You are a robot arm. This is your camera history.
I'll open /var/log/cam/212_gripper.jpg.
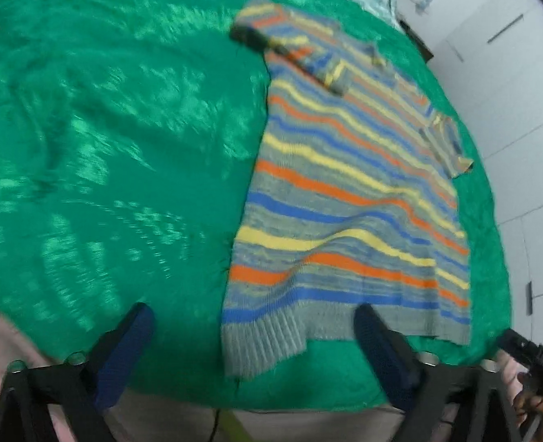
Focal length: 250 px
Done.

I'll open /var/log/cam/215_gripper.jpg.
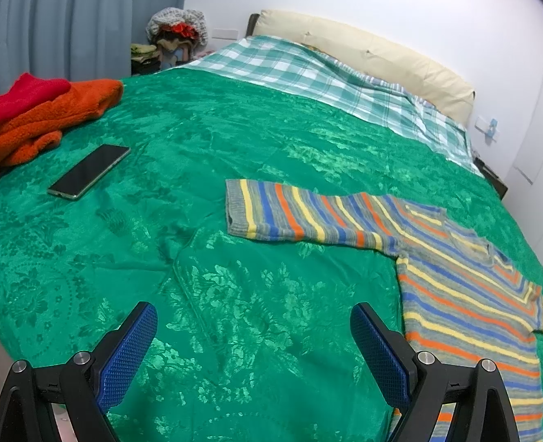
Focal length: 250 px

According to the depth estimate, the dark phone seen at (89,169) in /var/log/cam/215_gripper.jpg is 31.8 cm from the camera.
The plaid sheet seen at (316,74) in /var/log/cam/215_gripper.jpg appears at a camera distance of 124.0 cm.
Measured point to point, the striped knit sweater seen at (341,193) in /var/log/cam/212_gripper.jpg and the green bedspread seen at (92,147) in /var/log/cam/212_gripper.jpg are 18.9 cm apart.
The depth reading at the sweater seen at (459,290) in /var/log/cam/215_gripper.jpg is 28.1 cm.
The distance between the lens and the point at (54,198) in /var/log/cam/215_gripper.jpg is 25.6 cm.
